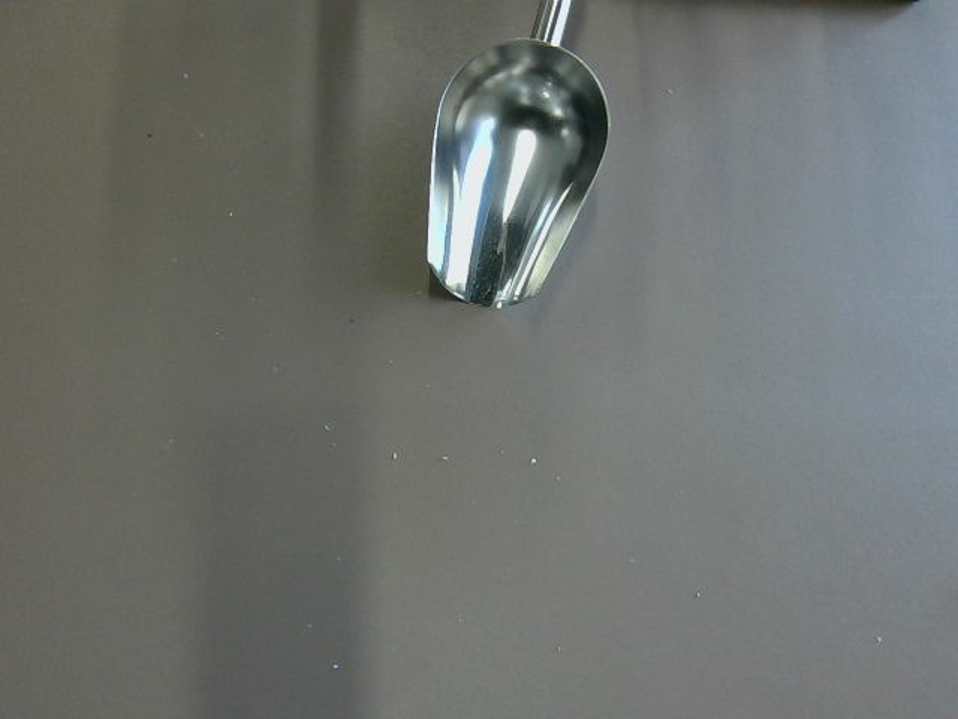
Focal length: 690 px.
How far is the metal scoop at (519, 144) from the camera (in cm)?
37.9
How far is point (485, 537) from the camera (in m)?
0.396
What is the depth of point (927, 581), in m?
0.402
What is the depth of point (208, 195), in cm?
41.3
